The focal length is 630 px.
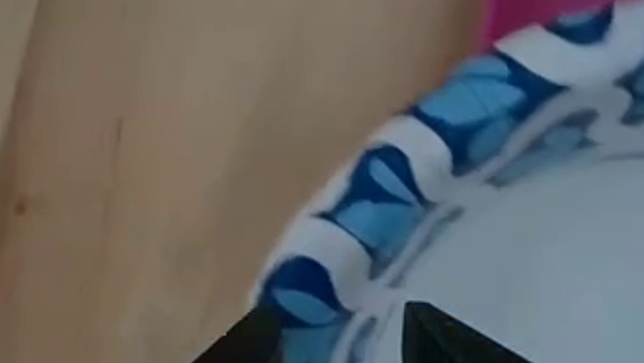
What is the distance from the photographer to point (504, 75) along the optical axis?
113 mm

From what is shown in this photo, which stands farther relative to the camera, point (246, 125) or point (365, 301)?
point (246, 125)

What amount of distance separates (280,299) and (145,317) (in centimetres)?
9.3

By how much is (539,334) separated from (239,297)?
8.3 cm

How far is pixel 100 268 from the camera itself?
0.181m

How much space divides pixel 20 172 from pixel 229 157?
60 millimetres

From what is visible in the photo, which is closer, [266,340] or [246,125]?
[266,340]

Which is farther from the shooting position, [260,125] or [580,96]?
[260,125]

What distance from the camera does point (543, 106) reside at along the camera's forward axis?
116 millimetres

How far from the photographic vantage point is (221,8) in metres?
0.180

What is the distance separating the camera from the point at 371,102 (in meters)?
0.183

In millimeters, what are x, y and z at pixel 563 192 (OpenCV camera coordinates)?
(58, 3, 154)

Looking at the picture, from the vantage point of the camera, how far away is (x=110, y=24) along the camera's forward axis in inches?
7.01

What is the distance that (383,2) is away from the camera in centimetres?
18.2

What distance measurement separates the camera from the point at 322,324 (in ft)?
0.347

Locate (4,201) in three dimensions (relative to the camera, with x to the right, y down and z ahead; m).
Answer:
(-0.092, 0.006, 0.178)

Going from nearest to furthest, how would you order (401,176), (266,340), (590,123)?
(266,340) → (401,176) → (590,123)

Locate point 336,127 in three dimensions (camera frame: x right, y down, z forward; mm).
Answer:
(4, -15, 183)

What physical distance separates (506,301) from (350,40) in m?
0.083

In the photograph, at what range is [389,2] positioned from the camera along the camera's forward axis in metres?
0.182

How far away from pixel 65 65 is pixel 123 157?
0.100 ft

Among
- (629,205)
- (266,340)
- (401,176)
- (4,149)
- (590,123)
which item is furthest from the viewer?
(4,149)
